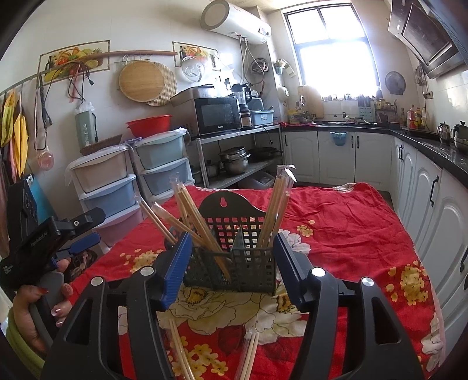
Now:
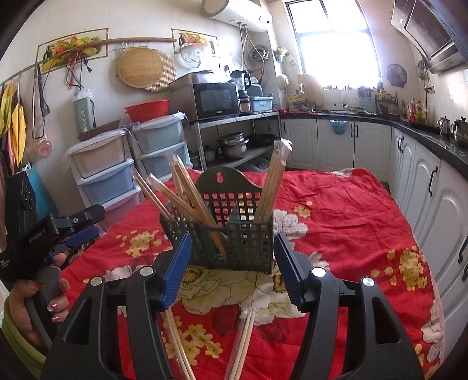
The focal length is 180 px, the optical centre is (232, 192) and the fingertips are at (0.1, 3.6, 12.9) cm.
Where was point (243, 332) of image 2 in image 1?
[248, 351]
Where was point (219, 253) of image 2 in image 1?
[223, 274]
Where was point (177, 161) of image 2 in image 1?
[180, 188]
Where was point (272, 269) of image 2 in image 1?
[275, 289]
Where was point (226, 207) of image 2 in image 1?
[230, 231]
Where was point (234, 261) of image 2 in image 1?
[238, 283]
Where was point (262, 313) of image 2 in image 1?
[266, 333]
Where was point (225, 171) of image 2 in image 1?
[228, 196]
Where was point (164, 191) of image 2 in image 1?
[168, 219]
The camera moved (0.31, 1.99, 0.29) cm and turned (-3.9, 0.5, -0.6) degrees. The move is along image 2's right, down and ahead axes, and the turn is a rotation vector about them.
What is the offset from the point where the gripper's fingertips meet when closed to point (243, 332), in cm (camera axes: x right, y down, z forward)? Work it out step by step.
Same point in image 1: (248, 351)
Lens distortion: too large to triangulate
Depth ≈ 17.8 cm
Right of the camera ≈ 1.5 cm
Down from the camera ≈ 18.0 cm
Offset = (right, down, depth) - fingertips = (1.5, 18.0, 17.8) - (0.1, 3.6, 12.9) = (1.4, 14.4, 4.9) cm
Between the fingers? no
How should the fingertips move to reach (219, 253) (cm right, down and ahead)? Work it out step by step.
Same point in image 1: (223, 274)
Lens distortion: small
With the camera's turn undone = (223, 274) rotated by (3.9, -0.5, 0.6) degrees = (221, 260)
Shift in y = 260 - 253 = 7 px, too small to triangulate
Depth ≈ 28.3 cm
Right of the camera ≈ -2.1 cm
Down from the camera ≈ 10.0 cm
Offset = (right, down, depth) - fingertips = (-2.1, 10.0, 28.3) - (0.1, 3.6, 12.9) = (-2.2, 6.4, 15.4) cm
Between the fingers? no
